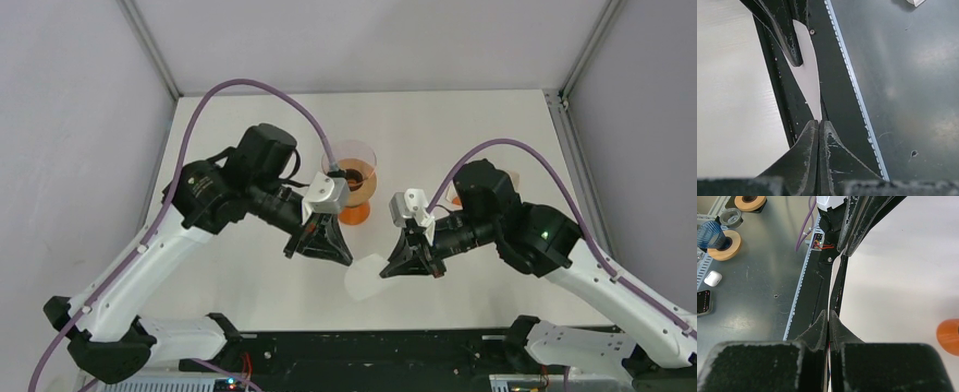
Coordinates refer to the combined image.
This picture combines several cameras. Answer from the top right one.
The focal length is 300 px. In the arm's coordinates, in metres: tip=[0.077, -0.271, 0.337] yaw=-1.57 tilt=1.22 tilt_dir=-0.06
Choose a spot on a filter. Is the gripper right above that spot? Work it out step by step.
Filter: at (806, 70)
Spot straight below the gripper: (784, 172)
Gap right in the picture ≈ -0.003 m
Gap up in the picture ≈ 0.042 m
Picture right, in the arm's axes = (cos(yaw), sin(yaw)) = (cos(-1.57), sin(-1.57)) = (0.001, -1.000)
Picture up, in the arm's axes = (-sin(yaw), cos(yaw)) = (1.000, 0.001)
Move = gap right × picture right + gap up × picture up = -0.003 × (0.001, -1.000) + 0.042 × (1.000, 0.001) = (0.042, 0.003) m
Target = tip + move = (0.077, -0.271) + (0.042, 0.003) = (0.119, -0.268) m
Length of the move = √(0.042² + 0.003²) = 0.042 m
Lined up (within 0.02 m)? 0.042 ≥ 0.02, so no
